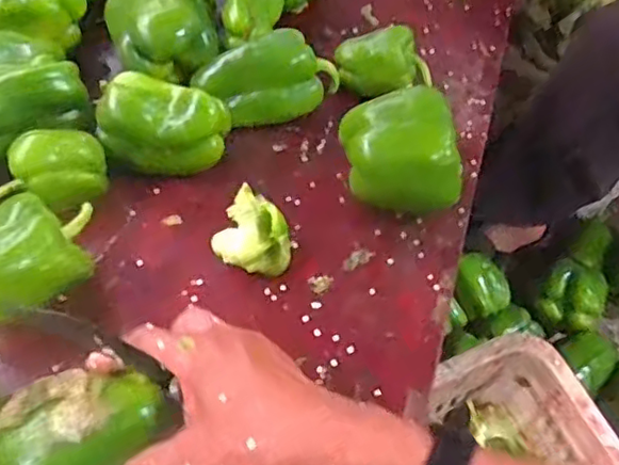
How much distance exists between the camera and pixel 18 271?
0.47 m

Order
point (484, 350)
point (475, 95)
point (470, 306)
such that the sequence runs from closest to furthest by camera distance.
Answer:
point (484, 350) < point (475, 95) < point (470, 306)

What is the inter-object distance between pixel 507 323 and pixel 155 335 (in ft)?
1.88

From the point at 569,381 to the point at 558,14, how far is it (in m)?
0.56

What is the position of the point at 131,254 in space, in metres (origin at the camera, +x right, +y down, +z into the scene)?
(-0.142, 0.017, 0.554)

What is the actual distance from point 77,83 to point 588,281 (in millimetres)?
645

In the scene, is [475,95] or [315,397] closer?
[315,397]

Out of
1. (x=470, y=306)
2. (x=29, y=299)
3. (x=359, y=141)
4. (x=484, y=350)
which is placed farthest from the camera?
(x=470, y=306)

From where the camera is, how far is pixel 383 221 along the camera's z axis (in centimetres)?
57.1

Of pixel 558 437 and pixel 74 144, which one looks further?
pixel 558 437

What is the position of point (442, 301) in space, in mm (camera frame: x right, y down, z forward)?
(105, 54, 528)

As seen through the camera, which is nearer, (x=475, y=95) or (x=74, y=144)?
(x=74, y=144)

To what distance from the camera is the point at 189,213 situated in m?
0.58

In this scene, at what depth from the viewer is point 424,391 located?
0.48 metres

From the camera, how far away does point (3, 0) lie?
0.61m

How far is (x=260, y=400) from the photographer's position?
368 millimetres

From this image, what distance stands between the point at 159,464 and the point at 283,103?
1.090ft

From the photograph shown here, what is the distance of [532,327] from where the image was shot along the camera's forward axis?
0.85m

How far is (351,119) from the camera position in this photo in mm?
555

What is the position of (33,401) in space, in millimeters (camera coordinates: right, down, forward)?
(-159, 98, 405)

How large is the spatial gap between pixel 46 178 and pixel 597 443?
1.630 feet

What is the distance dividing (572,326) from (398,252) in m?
0.39

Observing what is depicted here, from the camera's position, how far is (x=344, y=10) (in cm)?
75.0
